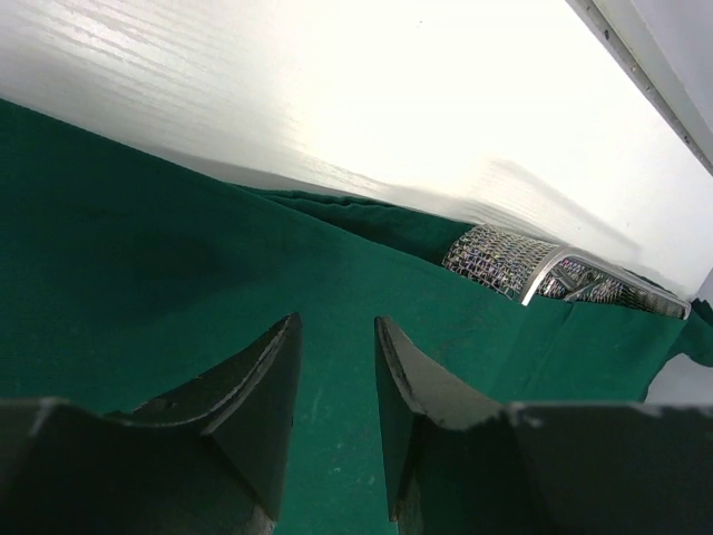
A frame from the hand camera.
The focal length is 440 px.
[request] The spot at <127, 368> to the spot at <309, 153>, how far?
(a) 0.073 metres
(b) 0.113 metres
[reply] b
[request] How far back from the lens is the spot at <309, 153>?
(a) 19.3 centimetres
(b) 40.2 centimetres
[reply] a
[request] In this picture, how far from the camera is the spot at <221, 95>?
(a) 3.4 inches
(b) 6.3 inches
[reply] b
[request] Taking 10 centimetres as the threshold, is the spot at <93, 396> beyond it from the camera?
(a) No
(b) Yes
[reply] b
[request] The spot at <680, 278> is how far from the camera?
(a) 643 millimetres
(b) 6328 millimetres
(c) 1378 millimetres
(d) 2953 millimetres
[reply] a
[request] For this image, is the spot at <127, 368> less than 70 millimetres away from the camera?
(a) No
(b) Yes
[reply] a
